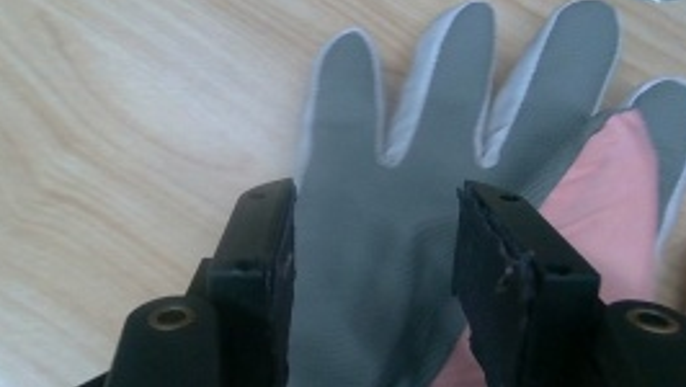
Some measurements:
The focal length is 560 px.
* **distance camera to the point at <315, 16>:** 205 mm
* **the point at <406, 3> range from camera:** 210 mm
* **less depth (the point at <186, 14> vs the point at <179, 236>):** the point at <179, 236>
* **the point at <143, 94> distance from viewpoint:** 190 mm
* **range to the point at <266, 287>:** 74 mm
